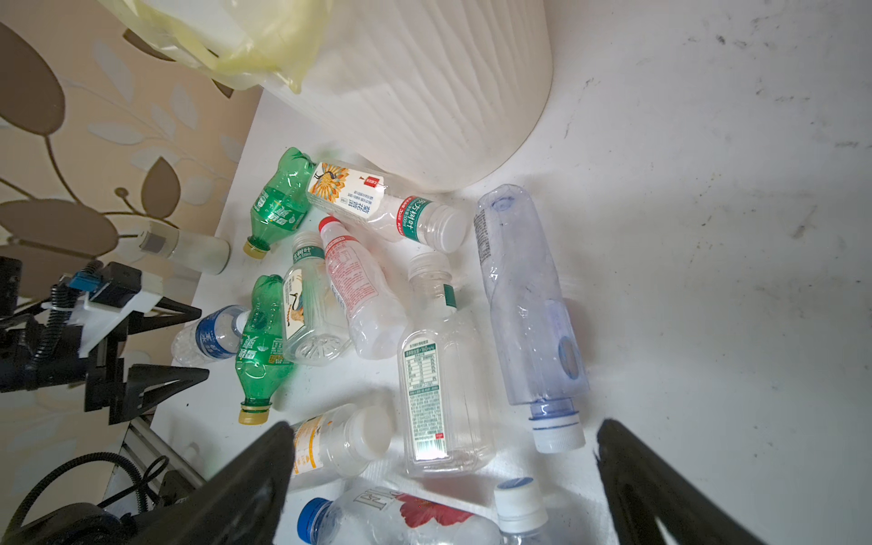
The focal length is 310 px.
Would `dist(the yellow flower label located at 359,198) < dist(the pale cap located at 557,434)` evaluate to true, with dist measured from the camera?
No.
To stretch a string straight from the camera to one object, which needs the longer string, the yellow flower label located at 359,198 or the pale cap located at 557,434?
The yellow flower label.
With x increasing toward the image's left edge, which of the pale cap located at 557,434 or the yellow flower label located at 359,198 has the smaller x?
The pale cap.
If you cut the photo vertically between the pale cap located at 557,434 and the yellow flower label located at 359,198, would the yellow flower label located at 359,198 be on the left-hand piece?
Yes.
